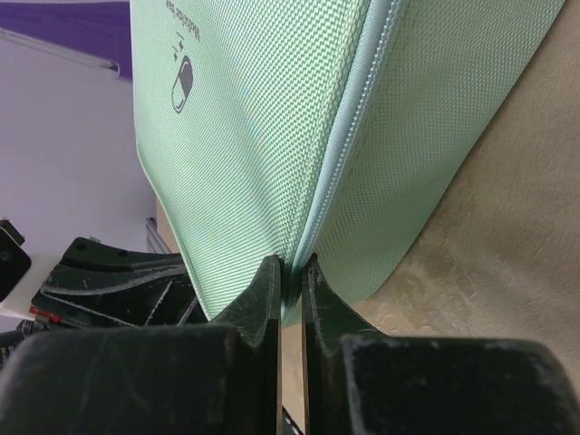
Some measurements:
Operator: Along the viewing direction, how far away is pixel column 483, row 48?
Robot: 11.7 cm.
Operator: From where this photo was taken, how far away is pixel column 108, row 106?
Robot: 63.6 cm.
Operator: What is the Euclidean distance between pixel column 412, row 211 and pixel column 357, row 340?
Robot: 14.0 cm.
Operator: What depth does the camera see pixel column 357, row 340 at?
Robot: 3.3 cm.
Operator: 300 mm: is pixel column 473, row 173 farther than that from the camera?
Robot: No.
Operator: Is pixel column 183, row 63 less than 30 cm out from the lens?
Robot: Yes.
